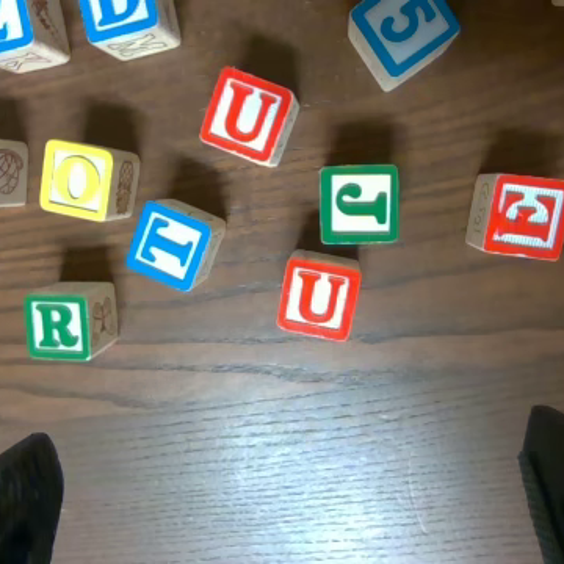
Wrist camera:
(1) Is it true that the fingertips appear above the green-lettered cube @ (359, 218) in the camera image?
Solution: No.
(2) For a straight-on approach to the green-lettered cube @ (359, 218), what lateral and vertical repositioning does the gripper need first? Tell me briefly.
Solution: Go 32 millimetres right and 10 millimetres up.
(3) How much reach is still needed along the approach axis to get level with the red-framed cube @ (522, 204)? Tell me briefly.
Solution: 115 millimetres more.
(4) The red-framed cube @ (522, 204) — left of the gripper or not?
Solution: no
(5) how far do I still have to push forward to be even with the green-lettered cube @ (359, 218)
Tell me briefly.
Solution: Still 120 millimetres.
